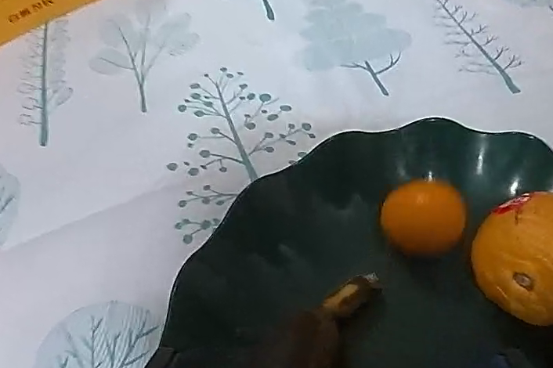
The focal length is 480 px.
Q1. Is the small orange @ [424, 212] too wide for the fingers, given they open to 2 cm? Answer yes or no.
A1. yes

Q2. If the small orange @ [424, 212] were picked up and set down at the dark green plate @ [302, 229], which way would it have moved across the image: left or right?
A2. left

